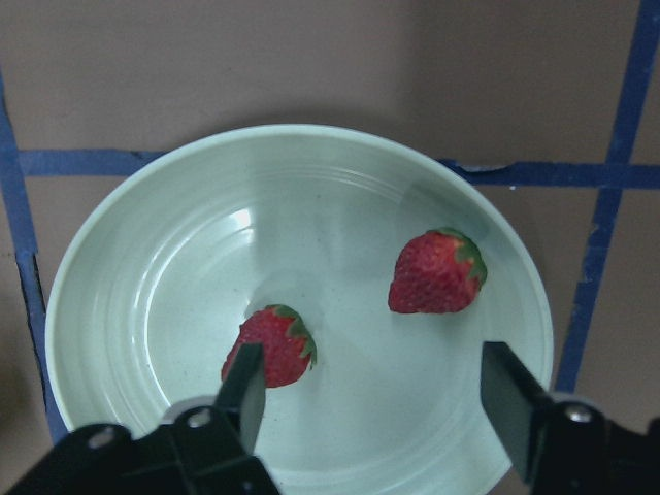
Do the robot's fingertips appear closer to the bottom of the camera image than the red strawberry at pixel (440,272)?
yes

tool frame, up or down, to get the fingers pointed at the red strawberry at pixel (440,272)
up

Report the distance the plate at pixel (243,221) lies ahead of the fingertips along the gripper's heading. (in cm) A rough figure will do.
4

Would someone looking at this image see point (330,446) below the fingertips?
yes

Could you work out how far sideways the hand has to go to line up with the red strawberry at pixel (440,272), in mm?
24 right

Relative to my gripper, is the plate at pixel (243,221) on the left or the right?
left

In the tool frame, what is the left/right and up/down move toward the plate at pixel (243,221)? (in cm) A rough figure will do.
5 left / 4 up

